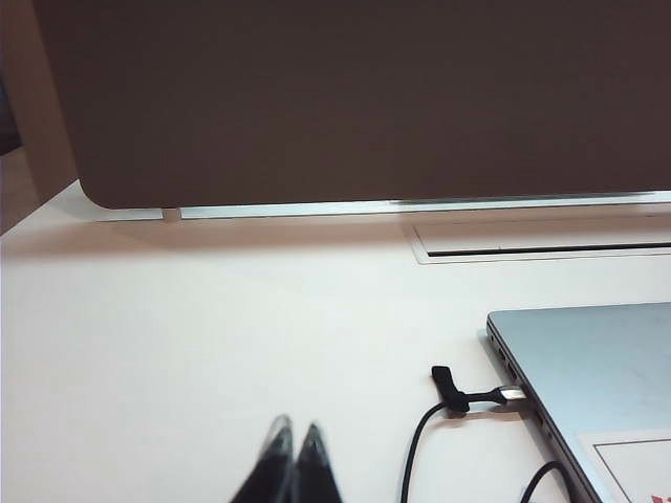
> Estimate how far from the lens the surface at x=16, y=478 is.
I'd estimate 27.8 cm.
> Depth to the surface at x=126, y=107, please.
Around 55.1 cm.
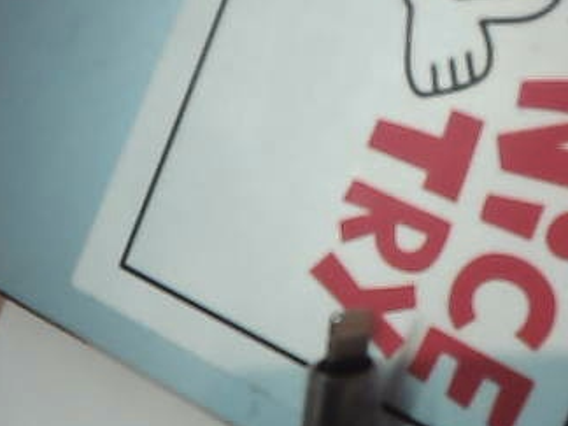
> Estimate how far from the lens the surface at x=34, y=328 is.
I'd estimate 17.2 cm.
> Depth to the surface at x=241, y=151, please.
Around 12.9 cm.
